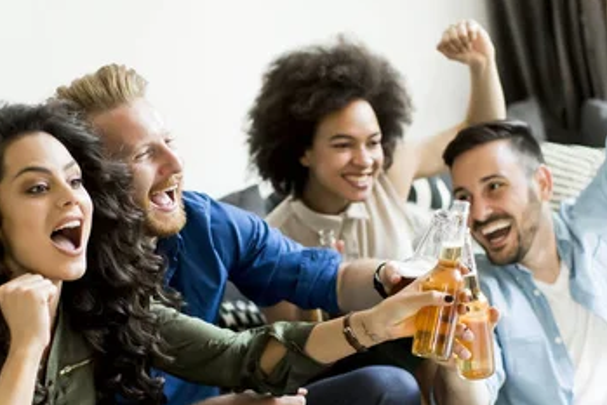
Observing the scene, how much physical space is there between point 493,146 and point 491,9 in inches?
80.1

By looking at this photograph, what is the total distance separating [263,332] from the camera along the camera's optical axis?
7.40ft

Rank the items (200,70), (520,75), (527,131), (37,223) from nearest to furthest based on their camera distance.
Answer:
(37,223)
(527,131)
(200,70)
(520,75)

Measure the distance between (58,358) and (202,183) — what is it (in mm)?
1472

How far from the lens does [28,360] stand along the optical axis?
190 centimetres

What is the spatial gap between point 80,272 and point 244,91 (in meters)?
1.68

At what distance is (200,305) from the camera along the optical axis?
2491 millimetres

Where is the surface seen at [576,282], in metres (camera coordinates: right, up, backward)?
(0.52, -0.15, -2.60)

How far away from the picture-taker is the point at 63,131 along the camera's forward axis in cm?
215

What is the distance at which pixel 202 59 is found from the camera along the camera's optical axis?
11.7 ft

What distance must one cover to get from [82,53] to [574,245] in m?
1.27

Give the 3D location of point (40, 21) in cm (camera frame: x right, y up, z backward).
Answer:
(-60, 41, -313)

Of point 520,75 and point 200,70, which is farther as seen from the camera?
point 520,75

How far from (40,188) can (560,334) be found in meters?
1.07

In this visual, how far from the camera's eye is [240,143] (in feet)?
12.1

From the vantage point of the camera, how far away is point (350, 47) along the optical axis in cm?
305

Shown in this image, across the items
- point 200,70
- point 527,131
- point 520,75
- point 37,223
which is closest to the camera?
point 37,223

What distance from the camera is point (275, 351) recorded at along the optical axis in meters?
2.24

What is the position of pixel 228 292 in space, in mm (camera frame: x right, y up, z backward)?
(-159, -192, -2896)

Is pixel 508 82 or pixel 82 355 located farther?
pixel 508 82

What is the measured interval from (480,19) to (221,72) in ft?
4.03

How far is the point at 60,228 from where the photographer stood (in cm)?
206

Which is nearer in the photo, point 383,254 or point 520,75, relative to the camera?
point 383,254
